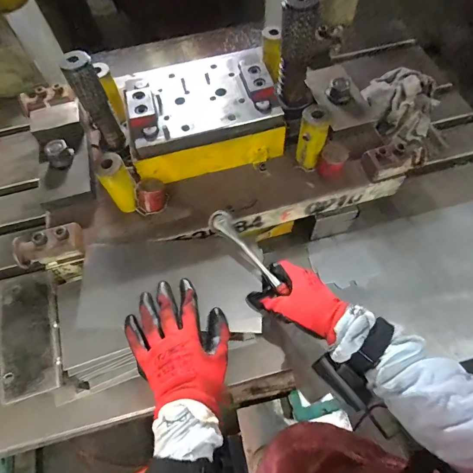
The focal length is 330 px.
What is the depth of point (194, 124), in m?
0.495
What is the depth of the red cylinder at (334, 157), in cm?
50.8
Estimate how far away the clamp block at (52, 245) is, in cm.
47.4
